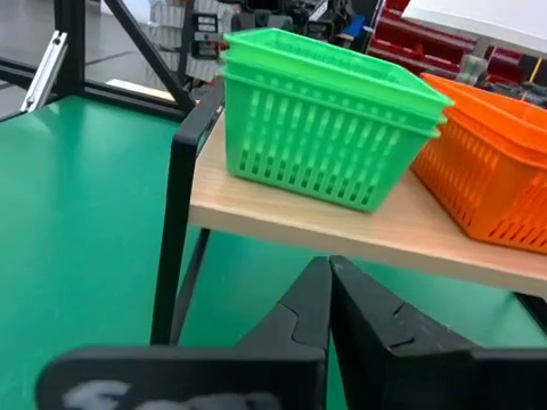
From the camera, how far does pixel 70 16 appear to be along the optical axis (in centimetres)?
60.0

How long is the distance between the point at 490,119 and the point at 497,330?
297mm

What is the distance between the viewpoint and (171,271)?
0.192 metres

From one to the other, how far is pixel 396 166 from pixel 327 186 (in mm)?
37

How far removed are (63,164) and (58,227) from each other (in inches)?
5.27

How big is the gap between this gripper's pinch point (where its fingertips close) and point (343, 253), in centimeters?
8.1

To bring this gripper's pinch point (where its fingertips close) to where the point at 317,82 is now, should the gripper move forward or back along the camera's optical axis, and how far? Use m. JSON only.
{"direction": "forward", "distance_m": 0.053}

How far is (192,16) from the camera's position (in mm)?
467

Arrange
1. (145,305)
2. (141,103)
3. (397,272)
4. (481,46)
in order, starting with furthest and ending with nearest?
(141,103) > (481,46) > (397,272) > (145,305)

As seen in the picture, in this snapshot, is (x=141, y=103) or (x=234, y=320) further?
(x=141, y=103)

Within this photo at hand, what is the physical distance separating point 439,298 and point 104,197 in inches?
15.70

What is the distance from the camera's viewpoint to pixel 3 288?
0.284m

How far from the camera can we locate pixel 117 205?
1.355ft

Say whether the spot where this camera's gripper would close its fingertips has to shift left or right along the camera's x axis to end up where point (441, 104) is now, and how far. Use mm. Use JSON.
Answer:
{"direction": "right", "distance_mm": 60}

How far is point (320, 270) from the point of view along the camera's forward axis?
9.3 centimetres

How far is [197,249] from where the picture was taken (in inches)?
14.88

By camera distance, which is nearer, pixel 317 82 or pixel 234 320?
pixel 317 82

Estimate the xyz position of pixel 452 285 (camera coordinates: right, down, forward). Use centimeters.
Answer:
(22.5, 10.1, 44.9)

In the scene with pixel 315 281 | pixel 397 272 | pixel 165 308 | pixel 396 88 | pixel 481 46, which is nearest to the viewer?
pixel 315 281

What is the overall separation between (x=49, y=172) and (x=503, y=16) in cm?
56.4

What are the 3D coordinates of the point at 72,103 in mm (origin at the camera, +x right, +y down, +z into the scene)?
(-344, -175, 648)

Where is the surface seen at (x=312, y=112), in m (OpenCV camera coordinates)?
(0.019, -0.043, 0.173)

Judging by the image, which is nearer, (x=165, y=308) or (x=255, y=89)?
(x=255, y=89)

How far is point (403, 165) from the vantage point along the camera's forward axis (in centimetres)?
18.7

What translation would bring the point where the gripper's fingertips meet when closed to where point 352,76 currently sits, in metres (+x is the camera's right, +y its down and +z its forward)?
(0.019, -0.075, 0.051)

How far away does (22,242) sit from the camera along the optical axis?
33.0cm

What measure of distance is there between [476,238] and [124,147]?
0.481 meters
